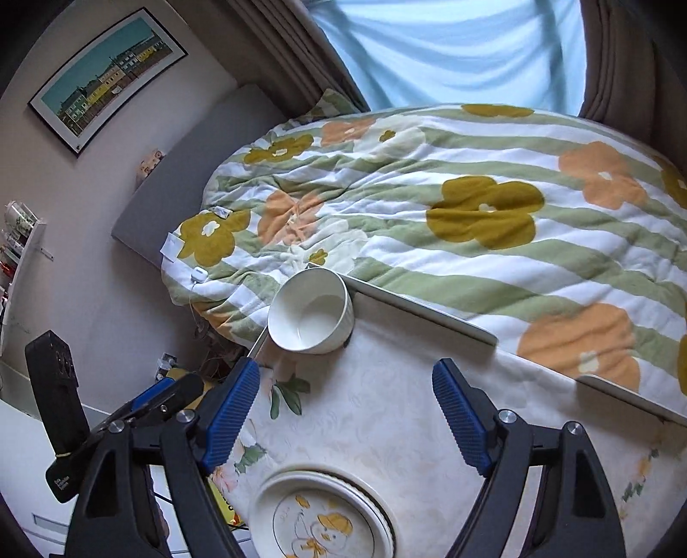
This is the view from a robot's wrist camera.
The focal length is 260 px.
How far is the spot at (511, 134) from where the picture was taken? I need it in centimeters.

~56.1 centimeters.

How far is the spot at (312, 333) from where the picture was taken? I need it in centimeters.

~35.6 centimeters.

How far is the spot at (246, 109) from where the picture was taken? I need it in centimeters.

~105.1 centimeters.

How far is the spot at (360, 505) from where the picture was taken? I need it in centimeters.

~18.5 centimeters.

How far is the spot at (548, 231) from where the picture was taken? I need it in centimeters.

~42.4 centimeters.

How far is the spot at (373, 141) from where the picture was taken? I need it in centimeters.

~79.4 centimeters.

